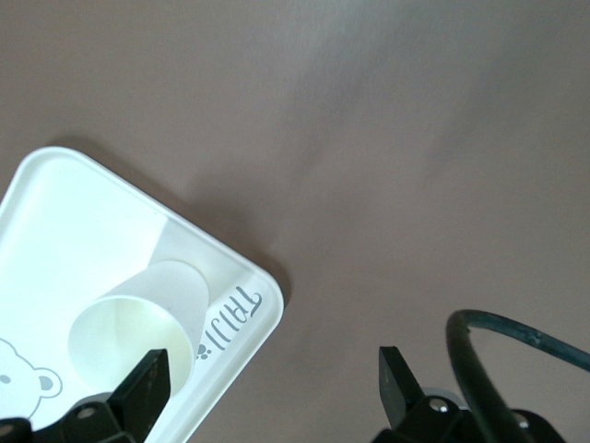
Using a heat-style depth colormap where near is light and far is dark, would the bear drawing at 25,383 or the white cup at 157,309 be the lighter patch? Answer the white cup at 157,309 or the bear drawing at 25,383. -> the white cup
In which direction, leftward or rightward from the camera, would a sideways sweep of the white cup at 157,309 bring it into contact with the bear drawing at 25,383? -> leftward
Suppose the bear drawing at 25,383 is dragged straight away from the white cup at 157,309. Which way does it move in the camera's view, left or right? -> left
If someone denied that the bear drawing at 25,383 is farther from the camera than the white cup at 157,309, would they be right or wrong? -> wrong
